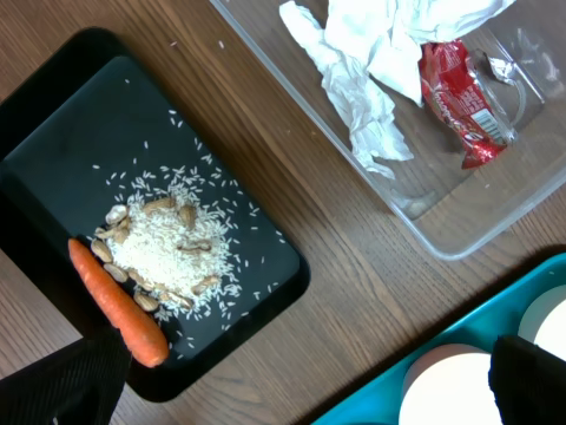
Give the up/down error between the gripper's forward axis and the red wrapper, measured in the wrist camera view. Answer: 0.02 m up.
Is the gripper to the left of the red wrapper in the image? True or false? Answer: True.
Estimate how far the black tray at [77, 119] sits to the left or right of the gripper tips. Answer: 0.20 m left.
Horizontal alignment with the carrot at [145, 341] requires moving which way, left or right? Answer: Left.
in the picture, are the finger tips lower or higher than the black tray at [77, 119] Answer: Lower.
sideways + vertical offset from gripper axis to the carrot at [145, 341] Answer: 0.14 m left, 0.17 m down.
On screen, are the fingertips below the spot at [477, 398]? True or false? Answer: False.
